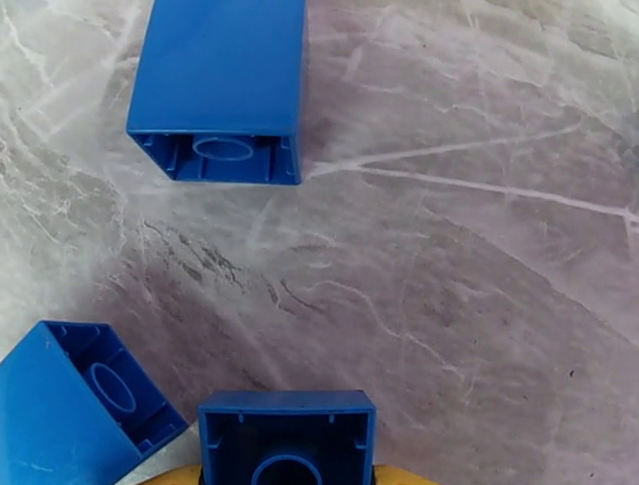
Q: Give me the range from the camera to point (346, 316). Give it in m. Tell me briefly.
A: The range from the camera to point (346, 316) is 0.107 m.
Q: Let me know the depth of point (33, 207). Give it in m. Tell me briefly.
A: Point (33, 207) is at a depth of 0.111 m.
Q: What is the distance between the camera and point (135, 19)? Give it in m. Use a full sentence.
A: As far as I can tell, point (135, 19) is 0.120 m from the camera.
Q: Point (240, 304) or point (300, 48), farther from camera? Use a full sentence.
A: Of point (240, 304) and point (300, 48), the camera is farther from point (240, 304).
Q: depth of point (601, 142)
Give it in m. Tell me briefly.
A: The camera's distance to point (601, 142) comes out to 0.115 m.
Q: Tell me the distance from the viewpoint to point (2, 355). Give it in m. Tell me briefly.
A: From the lens, point (2, 355) is about 0.104 m away.
Q: Any idea how far point (346, 316) is from point (240, 304)? Give it in m. Use a full sentence.
A: Measured point to point, point (346, 316) and point (240, 304) are 0.024 m apart.
